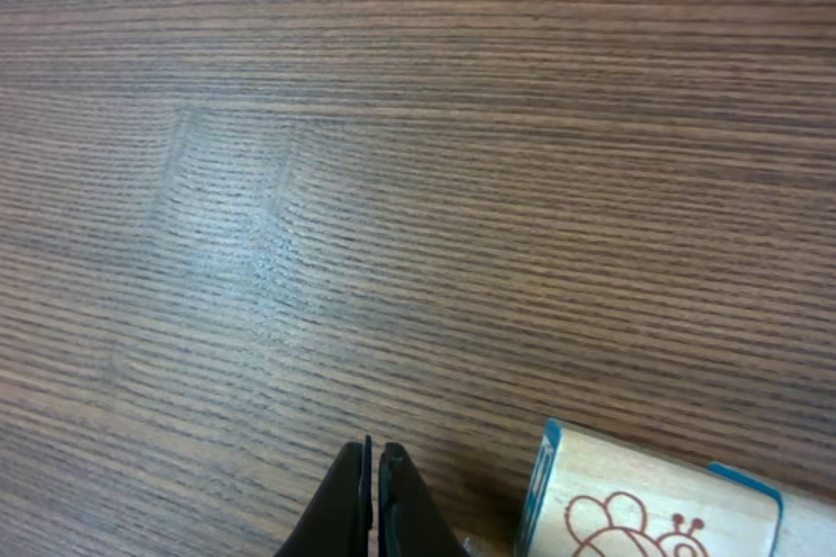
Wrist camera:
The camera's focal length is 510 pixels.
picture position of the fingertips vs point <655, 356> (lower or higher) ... lower
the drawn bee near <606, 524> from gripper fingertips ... 0.040 m
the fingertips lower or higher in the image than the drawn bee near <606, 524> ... higher
